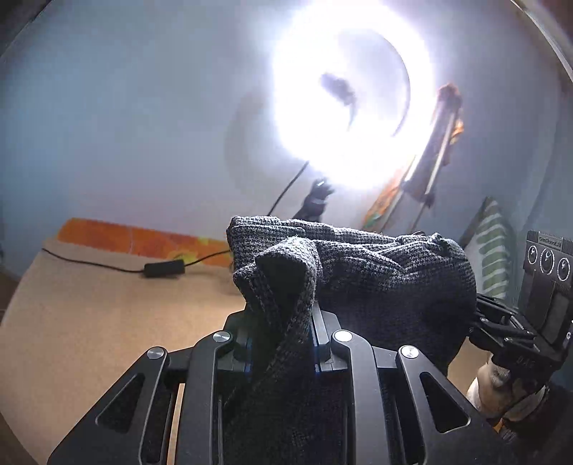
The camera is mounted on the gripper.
Point [338, 127] vs the beige table at [107, 304]: is the first one nearer the camera? -> nope
The dark grey houndstooth woven pants at [358, 279] vs point [172, 85]: is the first one nearer the camera? -> yep
Point [306, 95] vs point [213, 60]: is the first one nearer the camera? -> nope
Point [168, 265] vs point [343, 372]: is the first one nearer the camera? -> nope
